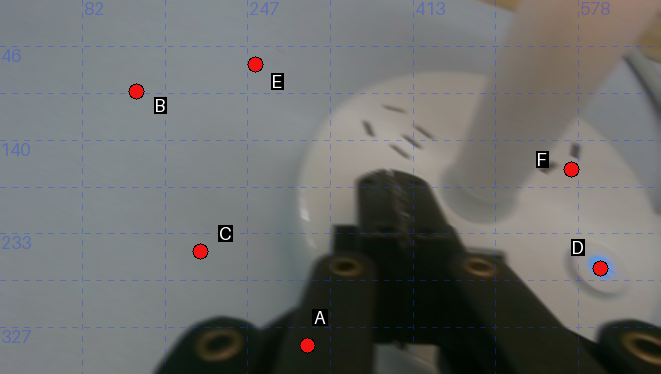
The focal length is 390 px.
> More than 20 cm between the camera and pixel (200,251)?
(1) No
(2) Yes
1
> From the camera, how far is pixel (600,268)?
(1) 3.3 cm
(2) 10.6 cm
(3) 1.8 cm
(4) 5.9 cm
2
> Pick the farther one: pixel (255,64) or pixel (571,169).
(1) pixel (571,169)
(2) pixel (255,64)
2
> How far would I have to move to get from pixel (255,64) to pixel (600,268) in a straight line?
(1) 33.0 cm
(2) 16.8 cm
2
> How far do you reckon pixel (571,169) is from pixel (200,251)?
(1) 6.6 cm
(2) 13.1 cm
2
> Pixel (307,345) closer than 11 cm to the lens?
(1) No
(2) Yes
2
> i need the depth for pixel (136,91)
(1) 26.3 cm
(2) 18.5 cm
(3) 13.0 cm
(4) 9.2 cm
2
